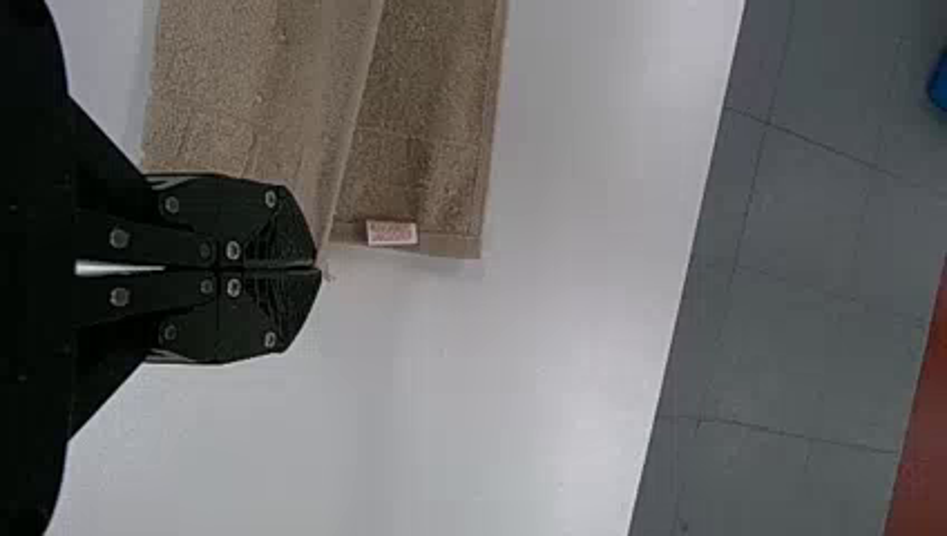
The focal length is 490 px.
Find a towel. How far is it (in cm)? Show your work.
Location: (429, 110)
Opposite edges: (148, 108), (491, 130)
Apparent size = sqrt((491 - 148)^2 + (130 - 108)^2) = 344 px
Actual size ≈ 18.1 cm
Depth = focal length * actual size / apparent size = 490 * 18.1 / 344 = 25.8 cm
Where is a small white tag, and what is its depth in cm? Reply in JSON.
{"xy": [394, 233], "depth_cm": 27.5}
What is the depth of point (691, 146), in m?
0.34
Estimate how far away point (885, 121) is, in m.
1.44
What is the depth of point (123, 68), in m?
0.25
